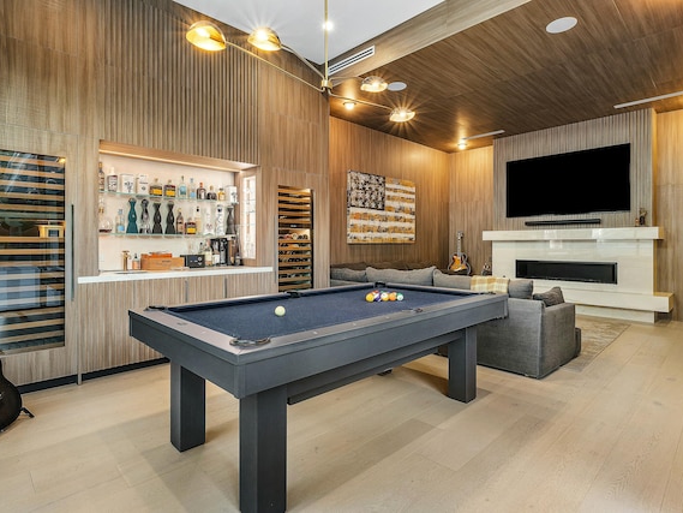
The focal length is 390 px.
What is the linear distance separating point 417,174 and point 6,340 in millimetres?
7137

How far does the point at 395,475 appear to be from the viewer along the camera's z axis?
2.05 meters

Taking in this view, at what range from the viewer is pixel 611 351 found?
4.47 meters

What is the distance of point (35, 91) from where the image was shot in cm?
309

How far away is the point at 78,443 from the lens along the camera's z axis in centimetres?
235

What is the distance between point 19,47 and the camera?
3021 mm

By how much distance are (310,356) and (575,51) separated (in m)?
4.62

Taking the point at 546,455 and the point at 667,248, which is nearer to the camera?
the point at 546,455

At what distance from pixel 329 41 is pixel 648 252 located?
222 inches

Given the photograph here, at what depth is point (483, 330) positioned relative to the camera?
383 centimetres

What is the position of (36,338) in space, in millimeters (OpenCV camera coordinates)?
(-2545, 681, 3202)

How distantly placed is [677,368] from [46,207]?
237 inches

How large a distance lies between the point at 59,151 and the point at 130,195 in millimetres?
893

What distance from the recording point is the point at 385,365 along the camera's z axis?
2.41 meters

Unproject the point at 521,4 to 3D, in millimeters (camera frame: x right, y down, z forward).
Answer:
(1607, -2252, 3505)

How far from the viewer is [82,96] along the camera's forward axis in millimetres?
3303

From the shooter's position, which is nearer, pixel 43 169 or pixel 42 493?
pixel 42 493

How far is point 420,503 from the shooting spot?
183 cm

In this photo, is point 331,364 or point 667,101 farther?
point 667,101

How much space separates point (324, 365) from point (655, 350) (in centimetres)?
465

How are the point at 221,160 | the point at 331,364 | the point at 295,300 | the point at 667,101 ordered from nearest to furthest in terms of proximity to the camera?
the point at 331,364 → the point at 295,300 → the point at 221,160 → the point at 667,101

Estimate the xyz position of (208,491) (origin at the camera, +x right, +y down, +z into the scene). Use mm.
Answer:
(-659, 1162, 1910)

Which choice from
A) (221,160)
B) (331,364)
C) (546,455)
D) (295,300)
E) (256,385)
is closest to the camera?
(256,385)
